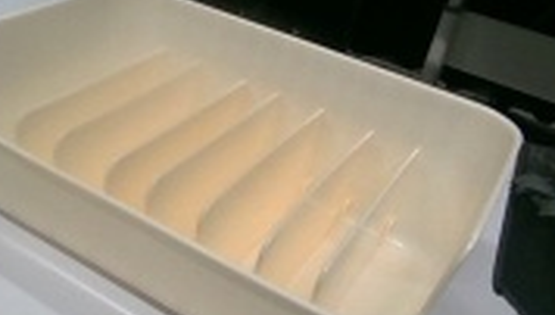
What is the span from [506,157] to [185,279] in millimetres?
153

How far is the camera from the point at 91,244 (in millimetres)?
301

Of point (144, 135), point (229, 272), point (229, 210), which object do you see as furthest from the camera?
point (144, 135)

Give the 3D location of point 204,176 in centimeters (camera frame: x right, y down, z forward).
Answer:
(-3.5, 0.9, 31.4)

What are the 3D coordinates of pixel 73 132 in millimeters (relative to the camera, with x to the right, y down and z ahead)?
(-94, -11, 300)

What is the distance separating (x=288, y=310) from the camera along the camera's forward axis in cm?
26.0

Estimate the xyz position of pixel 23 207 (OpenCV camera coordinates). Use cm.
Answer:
(-12.3, 2.4, 31.3)

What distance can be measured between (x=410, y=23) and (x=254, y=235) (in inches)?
81.47

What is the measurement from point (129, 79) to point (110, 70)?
38 mm

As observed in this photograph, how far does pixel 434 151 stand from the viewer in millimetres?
357

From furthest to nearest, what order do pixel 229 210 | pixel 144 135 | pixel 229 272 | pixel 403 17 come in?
pixel 403 17 > pixel 144 135 > pixel 229 210 > pixel 229 272

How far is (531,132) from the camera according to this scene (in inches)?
86.47

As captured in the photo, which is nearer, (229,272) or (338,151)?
(229,272)

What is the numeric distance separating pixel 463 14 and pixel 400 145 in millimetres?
1507

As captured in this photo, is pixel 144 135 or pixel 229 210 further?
pixel 144 135

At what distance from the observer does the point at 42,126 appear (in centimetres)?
31.2

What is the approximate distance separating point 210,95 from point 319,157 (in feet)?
0.240

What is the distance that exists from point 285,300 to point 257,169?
0.072 metres

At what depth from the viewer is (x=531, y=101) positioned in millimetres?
2198

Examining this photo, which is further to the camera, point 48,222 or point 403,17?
point 403,17

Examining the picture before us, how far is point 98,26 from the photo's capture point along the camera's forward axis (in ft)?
1.248

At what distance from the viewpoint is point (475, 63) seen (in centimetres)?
184.8

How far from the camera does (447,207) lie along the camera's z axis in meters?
0.361
